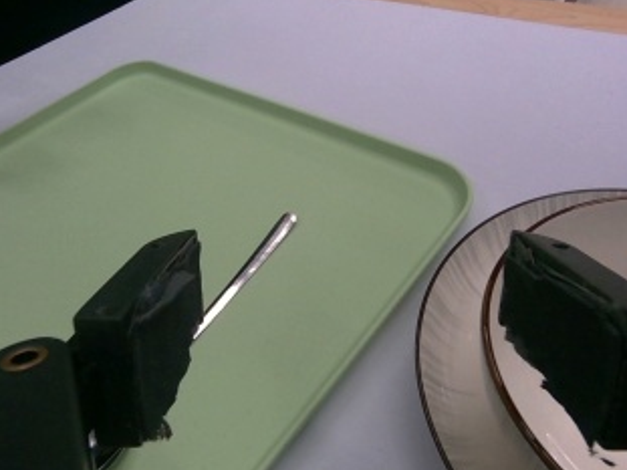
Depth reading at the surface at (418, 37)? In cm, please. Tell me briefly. Approximately 41.2 centimeters.
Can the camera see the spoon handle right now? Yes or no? Yes
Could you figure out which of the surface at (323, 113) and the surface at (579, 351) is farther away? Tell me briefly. The farther one is the surface at (323, 113).
